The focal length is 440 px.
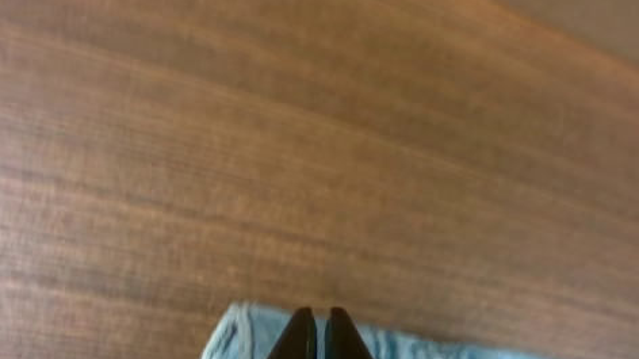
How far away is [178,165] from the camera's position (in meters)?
0.138

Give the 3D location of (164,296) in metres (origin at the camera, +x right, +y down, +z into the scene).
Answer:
(-0.044, 0.033, 0.124)

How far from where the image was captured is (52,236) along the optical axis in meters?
0.120

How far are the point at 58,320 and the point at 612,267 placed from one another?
202 millimetres

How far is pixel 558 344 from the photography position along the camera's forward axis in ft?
0.524

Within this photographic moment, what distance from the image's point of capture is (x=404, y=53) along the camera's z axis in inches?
7.29

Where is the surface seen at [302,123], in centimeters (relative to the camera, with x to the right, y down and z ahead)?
(-0.6, -2.0, 15.8)

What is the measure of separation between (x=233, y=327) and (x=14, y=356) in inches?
2.11

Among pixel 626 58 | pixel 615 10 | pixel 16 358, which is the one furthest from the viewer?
pixel 626 58

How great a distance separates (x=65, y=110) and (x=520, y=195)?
0.551ft

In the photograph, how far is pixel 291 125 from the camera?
0.156 m

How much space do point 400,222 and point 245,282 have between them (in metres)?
0.058

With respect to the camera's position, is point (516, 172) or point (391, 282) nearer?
point (391, 282)

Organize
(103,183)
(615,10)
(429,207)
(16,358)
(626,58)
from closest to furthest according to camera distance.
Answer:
(16,358) → (103,183) → (429,207) → (615,10) → (626,58)

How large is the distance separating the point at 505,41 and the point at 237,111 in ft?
0.454

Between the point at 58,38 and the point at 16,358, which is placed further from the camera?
the point at 58,38

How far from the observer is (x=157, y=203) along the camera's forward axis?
0.434ft

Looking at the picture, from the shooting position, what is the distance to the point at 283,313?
13.3 centimetres

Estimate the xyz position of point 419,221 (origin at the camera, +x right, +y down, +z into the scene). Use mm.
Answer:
(36, 15, 159)

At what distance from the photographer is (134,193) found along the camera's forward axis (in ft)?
0.431

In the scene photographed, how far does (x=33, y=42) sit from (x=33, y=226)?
0.195ft

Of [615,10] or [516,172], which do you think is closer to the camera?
[516,172]

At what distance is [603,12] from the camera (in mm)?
209
